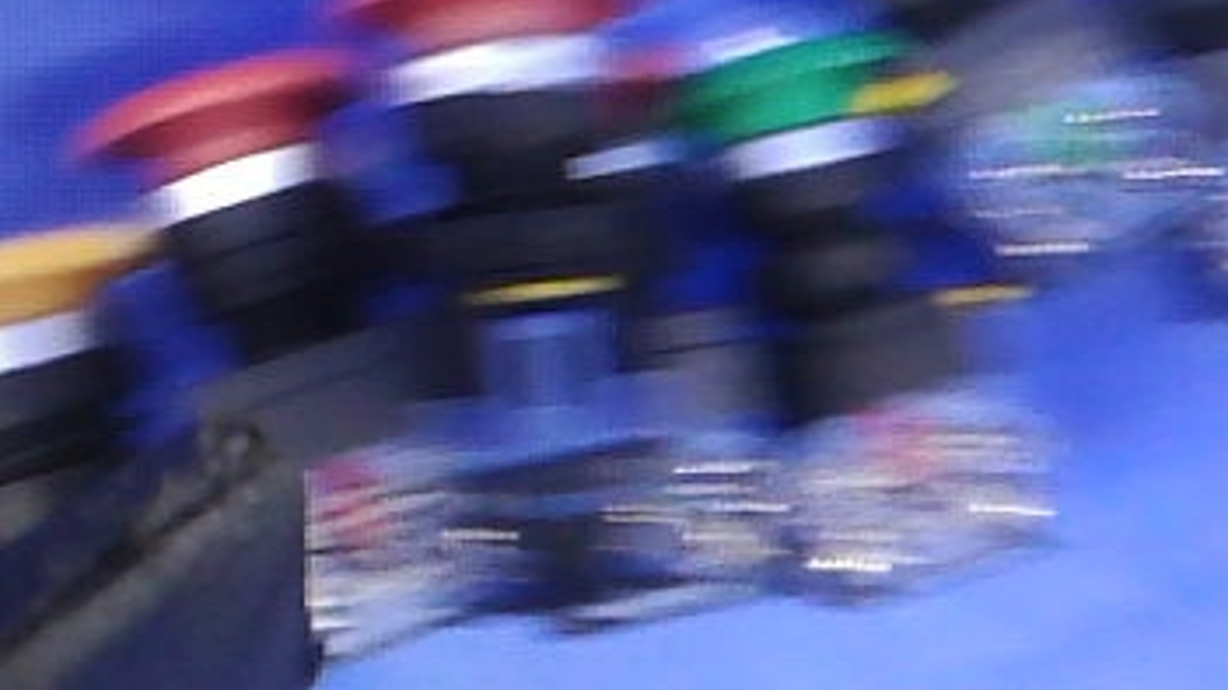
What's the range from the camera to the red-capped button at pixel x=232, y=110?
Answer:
0.203 m
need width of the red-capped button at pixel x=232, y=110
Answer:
0.011 m
